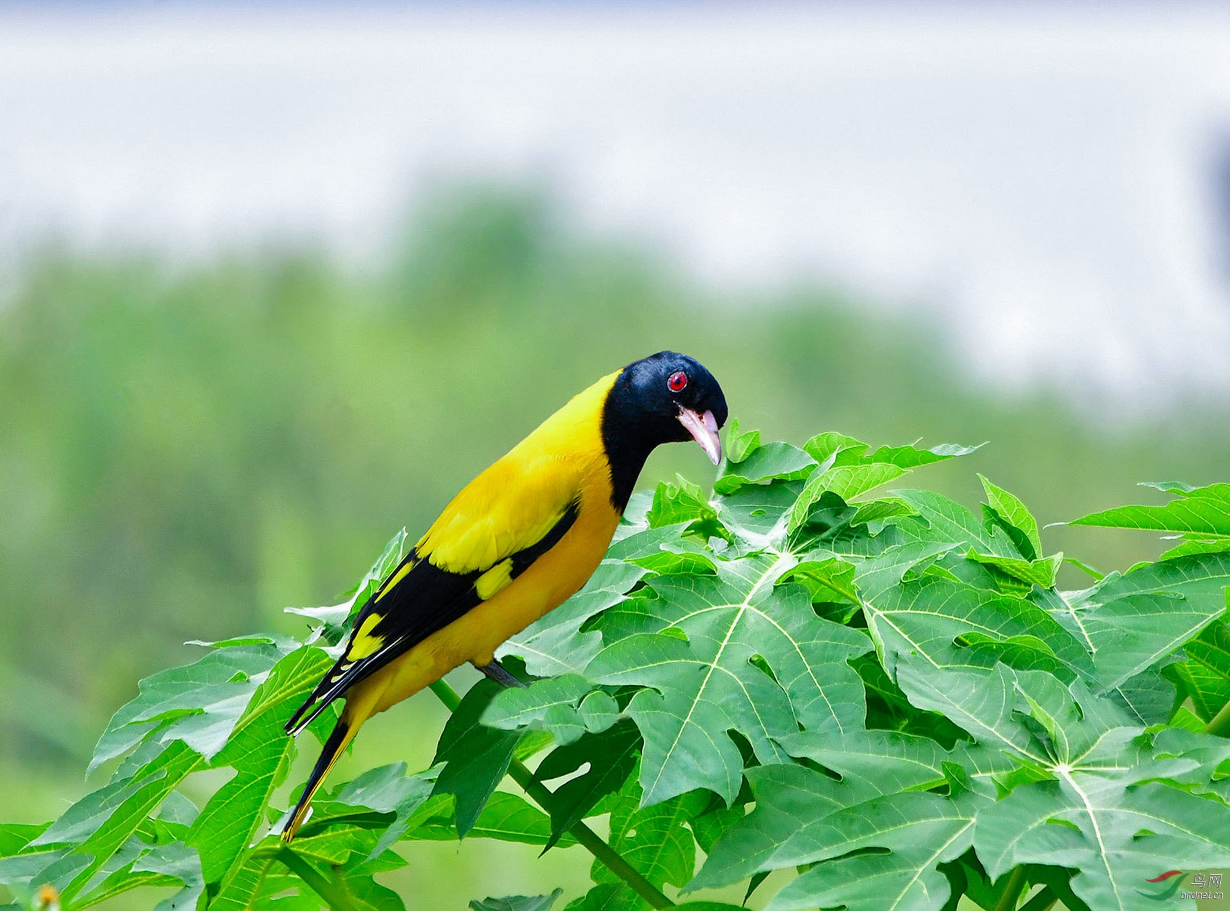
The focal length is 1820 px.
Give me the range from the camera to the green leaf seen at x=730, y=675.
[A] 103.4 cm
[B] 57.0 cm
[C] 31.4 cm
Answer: [B]
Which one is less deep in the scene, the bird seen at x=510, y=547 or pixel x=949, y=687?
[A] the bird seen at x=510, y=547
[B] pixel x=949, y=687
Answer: [B]
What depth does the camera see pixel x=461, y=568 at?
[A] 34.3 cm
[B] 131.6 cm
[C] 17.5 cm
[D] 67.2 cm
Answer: [D]
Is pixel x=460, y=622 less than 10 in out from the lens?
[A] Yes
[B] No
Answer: [B]
